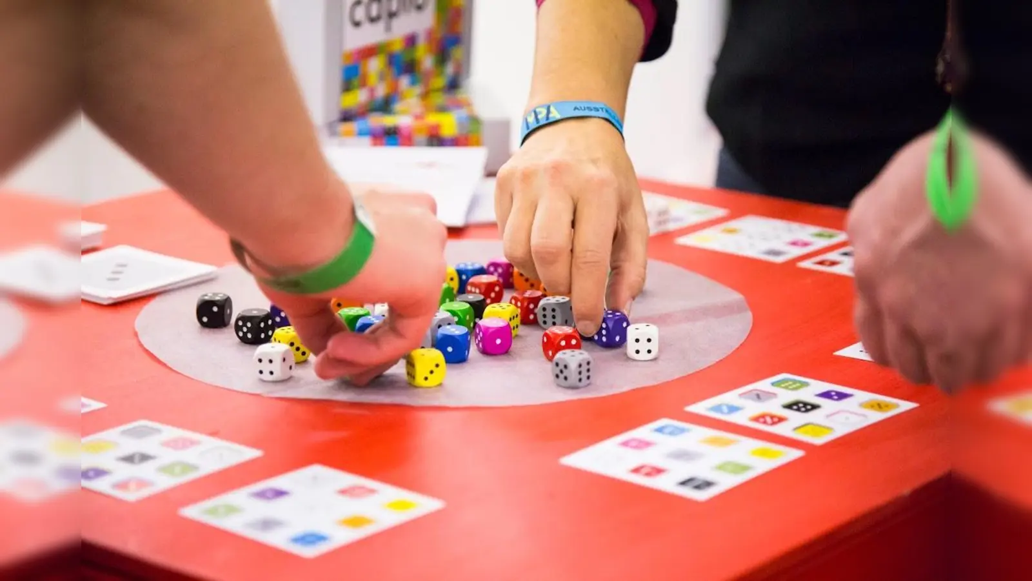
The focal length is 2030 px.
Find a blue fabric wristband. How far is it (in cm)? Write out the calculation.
Location: (567, 113)
Edge pixels: (524, 120), (614, 111)
Size in the image = sqrt((614 - 524)**2 + (120 - 111)**2) = 90 px
True size ~ 5.9 cm
Distance from the camera = focal length * true size / size in the image = 2030 * 5.9 / 90 = 133.1 cm
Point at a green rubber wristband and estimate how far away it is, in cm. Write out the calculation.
Location: (324, 271)
Edge pixels: (258, 280), (373, 246)
Size in the image = sqrt((373 - 258)**2 + (280 - 246)**2) = 120 px
True size ~ 5.7 cm
Distance from the camera = focal length * true size / size in the image = 2030 * 5.7 / 120 = 96.4 cm
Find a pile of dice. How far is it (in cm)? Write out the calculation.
Location: (448, 326)
Edge pixels: (197, 321), (658, 330)
Size in the image = sqrt((658 - 197)**2 + (330 - 321)**2) = 461 px
True size ~ 26.1 cm
Distance from the camera = focal length * true size / size in the image = 2030 * 26.1 / 461 = 114.9 cm
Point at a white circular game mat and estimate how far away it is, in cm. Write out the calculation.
Location: (479, 377)
Edge pixels: (149, 348), (743, 340)
Size in the image = sqrt((743 - 149)**2 + (348 - 340)**2) = 594 px
True size ~ 33.7 cm
Distance from the camera = focal length * true size / size in the image = 2030 * 33.7 / 594 = 115.2 cm
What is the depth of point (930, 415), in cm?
105.8
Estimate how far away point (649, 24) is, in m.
1.460
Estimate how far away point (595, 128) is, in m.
1.283
